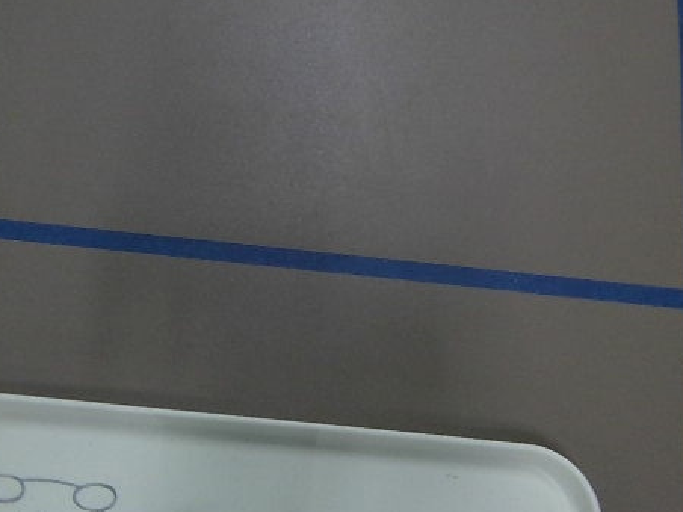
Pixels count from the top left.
Distance of the spot at pixel (x=520, y=70) from the lens? I'd say 38.8cm.
please estimate depth for the spot at pixel (x=74, y=340) That's 32.5cm.
What's the distance between the spot at pixel (x=147, y=126) and the spot at pixel (x=74, y=340)? Straight line: 11.6cm.
distance from camera to the spot at pixel (x=147, y=126)? Roughly 35.7cm from the viewpoint.
Estimate the distance between the camera and the spot at pixel (x=241, y=280). The camera is 34.2cm from the spot at pixel (x=241, y=280).
The spot at pixel (x=680, y=473) is less than 60cm from camera, true? (Y/N) Y.
From this vantage point, how far off is the spot at pixel (x=632, y=127)? It's 38.6cm away.
